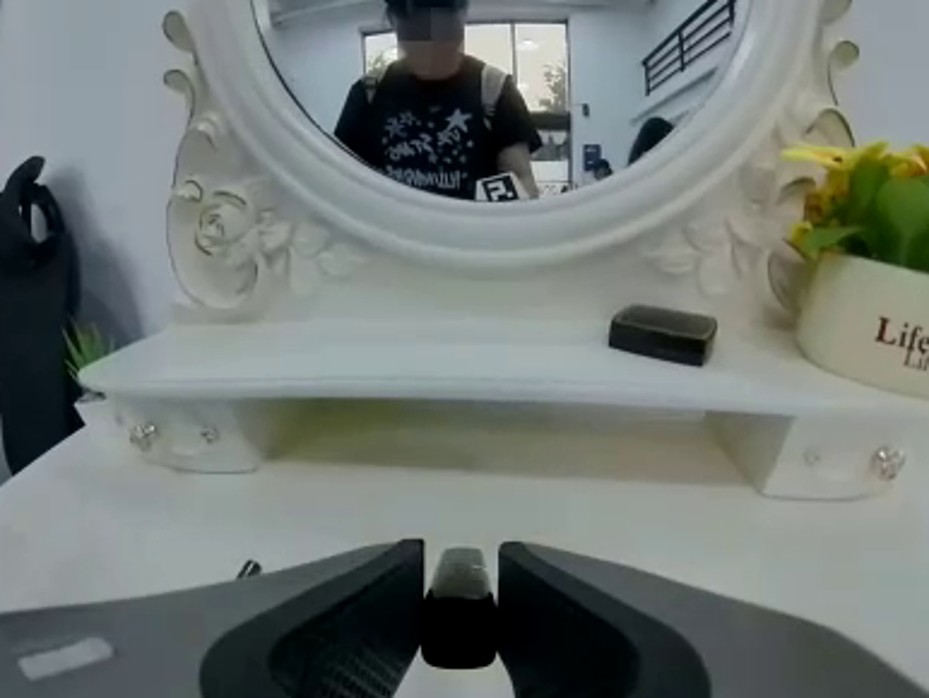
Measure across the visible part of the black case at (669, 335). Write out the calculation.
Actual span: about 6.6 cm
Endpoints: (609, 325), (714, 343)
Span in the image = sqrt((714 - 609)^2 + (343 - 325)^2) = 107 px
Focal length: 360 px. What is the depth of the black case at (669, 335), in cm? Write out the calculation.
Distance = focal length * actual span / span in the image = 360 * 6.6 / 107 = 22.2 cm
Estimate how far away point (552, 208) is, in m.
0.247
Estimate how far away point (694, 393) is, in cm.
17.8
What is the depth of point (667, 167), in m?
0.222
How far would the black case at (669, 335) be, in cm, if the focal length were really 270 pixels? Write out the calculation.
Distance = focal length * actual span / span in the image = 270 * 6.6 / 107 = 16.7 cm
